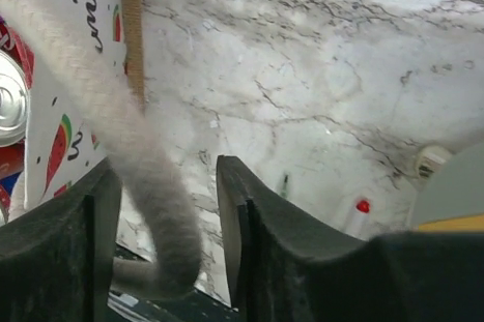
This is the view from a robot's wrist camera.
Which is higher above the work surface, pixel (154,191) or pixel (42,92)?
pixel (154,191)
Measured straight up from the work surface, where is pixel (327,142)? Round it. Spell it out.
zero centimetres
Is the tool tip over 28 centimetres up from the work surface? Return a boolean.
false
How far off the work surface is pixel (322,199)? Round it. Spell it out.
zero centimetres
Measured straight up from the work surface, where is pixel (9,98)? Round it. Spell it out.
twelve centimetres
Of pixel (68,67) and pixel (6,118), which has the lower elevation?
pixel (6,118)
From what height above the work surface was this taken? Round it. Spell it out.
twenty-seven centimetres
